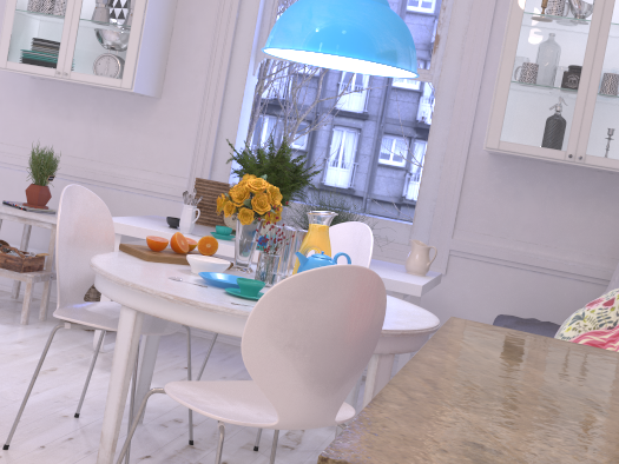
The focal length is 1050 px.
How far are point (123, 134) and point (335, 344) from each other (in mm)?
3583

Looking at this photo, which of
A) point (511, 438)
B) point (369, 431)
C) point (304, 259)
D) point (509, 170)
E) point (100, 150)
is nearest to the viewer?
point (369, 431)

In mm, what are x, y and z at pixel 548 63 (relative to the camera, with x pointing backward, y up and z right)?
(-4857, 777, 1093)

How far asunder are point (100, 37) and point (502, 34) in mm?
2056

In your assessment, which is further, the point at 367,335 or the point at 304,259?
the point at 304,259

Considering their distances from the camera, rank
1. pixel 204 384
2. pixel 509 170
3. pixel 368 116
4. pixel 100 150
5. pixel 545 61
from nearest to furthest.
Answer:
pixel 204 384
pixel 545 61
pixel 509 170
pixel 100 150
pixel 368 116

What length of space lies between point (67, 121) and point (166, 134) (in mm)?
610

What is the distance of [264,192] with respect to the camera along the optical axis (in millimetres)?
3619

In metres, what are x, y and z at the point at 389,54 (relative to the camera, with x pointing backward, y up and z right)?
(-3.49, 0.59, 0.27)

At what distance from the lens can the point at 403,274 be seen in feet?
15.4

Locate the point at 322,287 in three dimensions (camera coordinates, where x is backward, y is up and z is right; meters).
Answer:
(-2.41, -0.13, 0.03)

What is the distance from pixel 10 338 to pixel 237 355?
3.88 feet

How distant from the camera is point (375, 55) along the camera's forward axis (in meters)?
3.46

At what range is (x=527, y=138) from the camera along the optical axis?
4892 millimetres

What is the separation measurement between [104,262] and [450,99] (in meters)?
2.63

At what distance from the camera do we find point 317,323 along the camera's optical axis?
2.42 m

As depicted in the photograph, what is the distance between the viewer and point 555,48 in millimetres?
4848

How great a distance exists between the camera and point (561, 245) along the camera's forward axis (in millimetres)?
5254

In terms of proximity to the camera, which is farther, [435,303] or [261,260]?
[435,303]

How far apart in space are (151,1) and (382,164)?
3808 millimetres

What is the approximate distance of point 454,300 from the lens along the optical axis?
5385 mm

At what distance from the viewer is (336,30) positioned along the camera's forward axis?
3.45m

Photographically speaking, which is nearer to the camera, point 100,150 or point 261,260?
point 261,260
